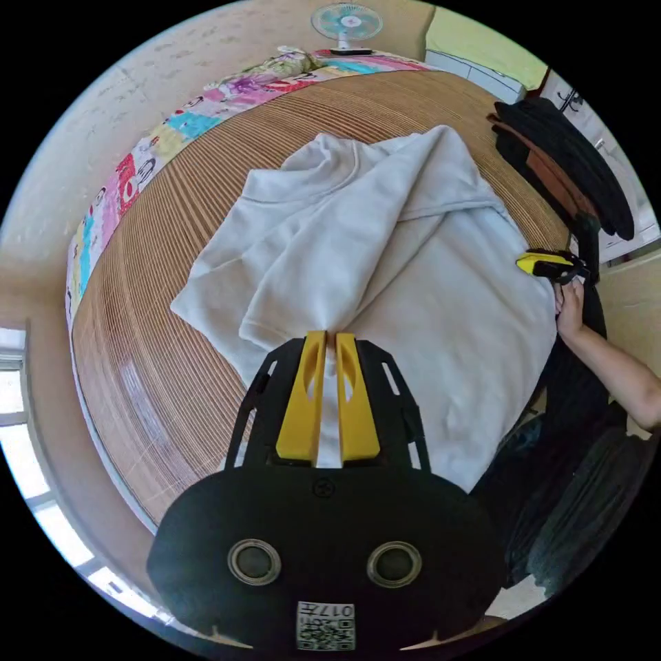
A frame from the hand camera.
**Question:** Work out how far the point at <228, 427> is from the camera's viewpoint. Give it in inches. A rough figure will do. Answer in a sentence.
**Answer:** Measured from the camera, the point at <228, 427> is 8 in away.

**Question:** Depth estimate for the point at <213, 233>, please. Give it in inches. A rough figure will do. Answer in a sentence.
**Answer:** In this image, the depth of the point at <213, 233> is roughly 8 in.

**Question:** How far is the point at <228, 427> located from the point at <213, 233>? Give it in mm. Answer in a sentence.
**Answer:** Between the point at <228, 427> and the point at <213, 233>, the distance is 249 mm.

